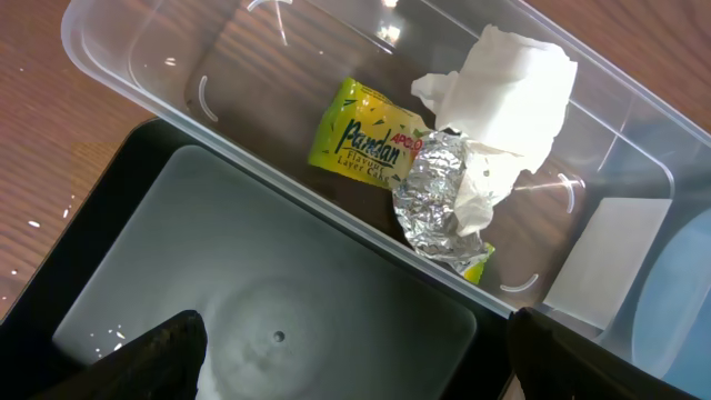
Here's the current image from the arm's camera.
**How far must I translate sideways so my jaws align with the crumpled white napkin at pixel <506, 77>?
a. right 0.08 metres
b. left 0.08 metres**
a. right 0.08 metres

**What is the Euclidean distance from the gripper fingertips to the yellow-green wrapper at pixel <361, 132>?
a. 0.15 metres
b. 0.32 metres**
a. 0.15 metres

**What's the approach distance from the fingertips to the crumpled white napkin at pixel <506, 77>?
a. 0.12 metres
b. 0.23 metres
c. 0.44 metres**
a. 0.12 metres

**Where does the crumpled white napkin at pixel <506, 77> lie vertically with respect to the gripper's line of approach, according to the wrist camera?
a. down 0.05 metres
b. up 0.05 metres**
b. up 0.05 metres

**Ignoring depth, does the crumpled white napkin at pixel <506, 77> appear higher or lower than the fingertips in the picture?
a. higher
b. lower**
a. higher

